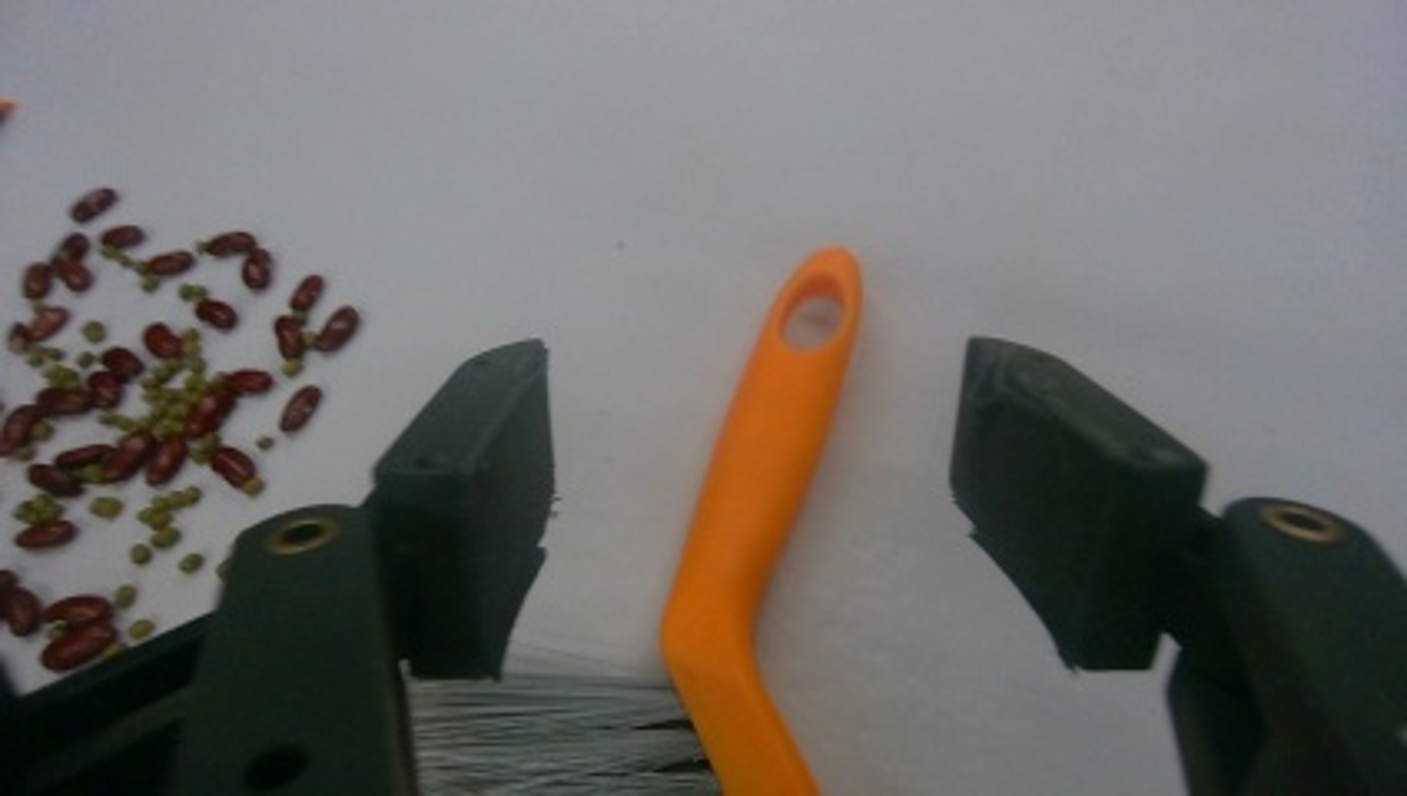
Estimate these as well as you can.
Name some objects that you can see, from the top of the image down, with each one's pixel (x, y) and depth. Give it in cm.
- dark red bean: [94, 203]; 25.5 cm
- dark red bean: [121, 237]; 24.4 cm
- dark red bean: [227, 243]; 23.6 cm
- dark red bean: [167, 263]; 23.5 cm
- dark red bean: [257, 270]; 22.9 cm
- dark red bean: [38, 283]; 23.9 cm
- dark red bean: [303, 296]; 22.2 cm
- dark red bean: [214, 313]; 22.1 cm
- dark red bean: [343, 323]; 21.3 cm
- dark red bean: [160, 339]; 21.9 cm
- dark red bean: [124, 363]; 21.5 cm
- dark red bean: [303, 402]; 20.0 cm
- dark red bean: [131, 452]; 19.9 cm
- dark red bean: [167, 456]; 19.8 cm
- dark red bean: [81, 456]; 20.0 cm
- dark red bean: [227, 462]; 19.4 cm
- dark red bean: [41, 535]; 19.0 cm
- dark red bean: [74, 611]; 17.8 cm
- dark red bean: [74, 648]; 17.3 cm

